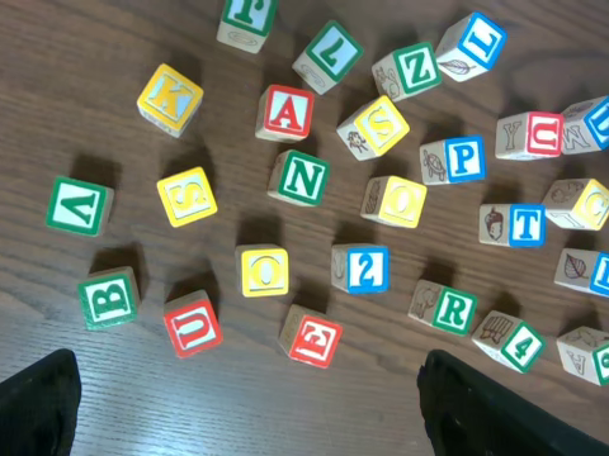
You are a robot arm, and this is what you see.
> Does nudging the yellow block seen at (185, 191) toward the right edge of the picture mean closing in on the green-edged cube seen at (81, 200) sideways?
Options: no | yes
no
> Poking the green-edged cube seen at (81, 200) so it drifts toward the yellow block seen at (185, 191): left or right side, as the camera sees it?
Options: left | right
left
> After rotating the image 180 degrees, would the green block seen at (109, 293) be shown higher than the green-edged cube seen at (81, 200)?
Options: yes | no
yes
> If someone blew on the green block seen at (109, 293) from the side facing the middle of the photo, which way would it drift in the image, left or right?
Options: left | right
left
> If the photo were read like a map with north at the top, which of the green-edged cube seen at (81, 200) or the green block seen at (109, 293) would be further north?
Options: the green-edged cube | the green block
the green-edged cube
